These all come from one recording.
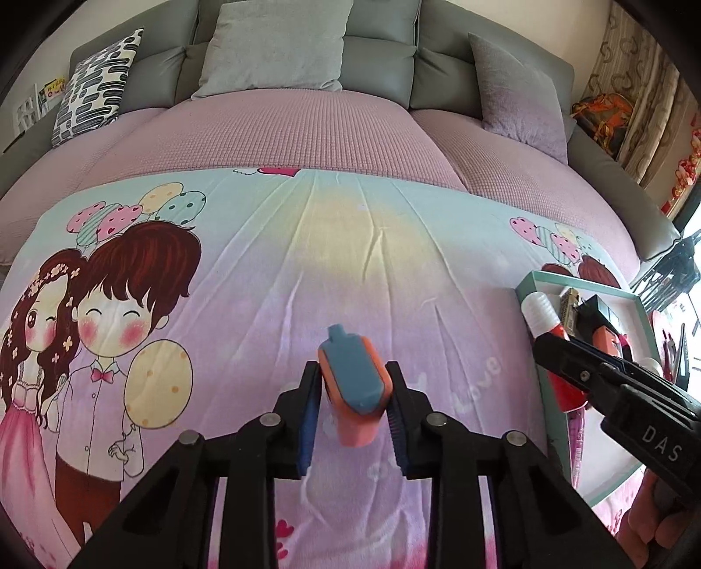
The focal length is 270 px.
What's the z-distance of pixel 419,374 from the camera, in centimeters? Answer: 17.8 centimeters
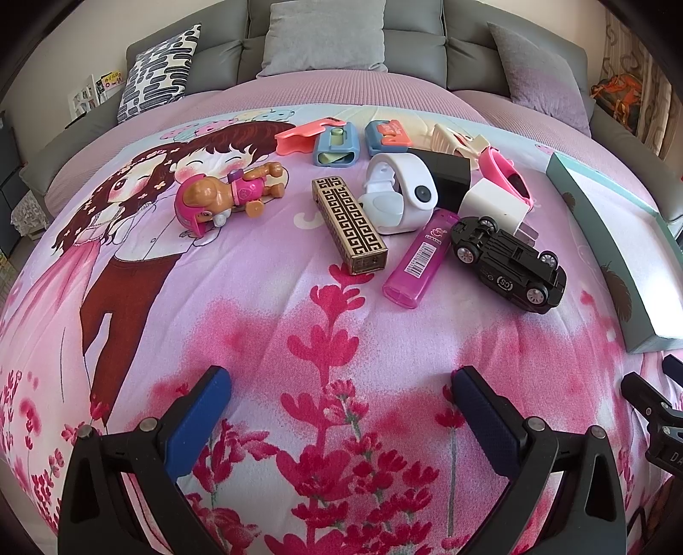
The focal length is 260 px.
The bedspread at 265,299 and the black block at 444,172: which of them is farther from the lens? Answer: the black block
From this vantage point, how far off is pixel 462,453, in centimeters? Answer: 8.2 centimeters
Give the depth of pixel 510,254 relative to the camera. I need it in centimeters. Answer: 11.9 centimeters
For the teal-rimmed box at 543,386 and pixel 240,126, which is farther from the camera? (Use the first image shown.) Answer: pixel 240,126
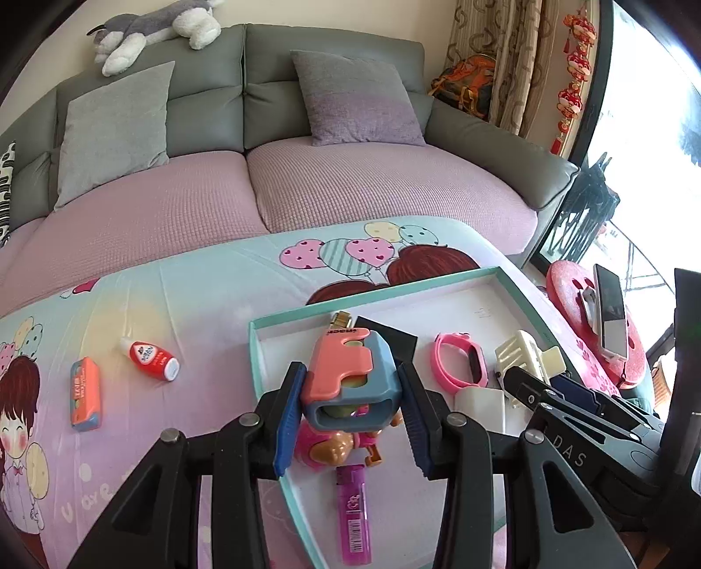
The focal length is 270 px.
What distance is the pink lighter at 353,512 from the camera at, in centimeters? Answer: 14.0 centimeters
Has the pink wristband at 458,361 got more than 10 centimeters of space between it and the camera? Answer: yep
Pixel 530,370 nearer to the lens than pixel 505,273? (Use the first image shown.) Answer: yep
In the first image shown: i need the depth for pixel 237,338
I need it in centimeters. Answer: 17.1 centimeters
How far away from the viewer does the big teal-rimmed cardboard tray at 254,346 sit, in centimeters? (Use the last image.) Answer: 20.4 centimeters
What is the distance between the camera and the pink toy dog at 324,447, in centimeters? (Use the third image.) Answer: 14.5 centimeters
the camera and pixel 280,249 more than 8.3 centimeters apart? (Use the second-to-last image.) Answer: yep
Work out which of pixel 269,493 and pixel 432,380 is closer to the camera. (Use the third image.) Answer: pixel 269,493
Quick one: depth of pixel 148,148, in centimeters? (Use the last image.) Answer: 47.9 centimeters
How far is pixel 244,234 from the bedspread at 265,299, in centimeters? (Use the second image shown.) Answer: 5.5 centimeters
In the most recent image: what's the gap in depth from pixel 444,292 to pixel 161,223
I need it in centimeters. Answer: 6.9 centimeters
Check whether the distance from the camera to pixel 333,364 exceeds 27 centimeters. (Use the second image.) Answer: nope
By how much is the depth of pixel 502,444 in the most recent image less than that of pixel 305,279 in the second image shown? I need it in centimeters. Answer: 6.6 centimeters
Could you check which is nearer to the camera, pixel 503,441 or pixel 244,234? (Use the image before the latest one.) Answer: pixel 503,441
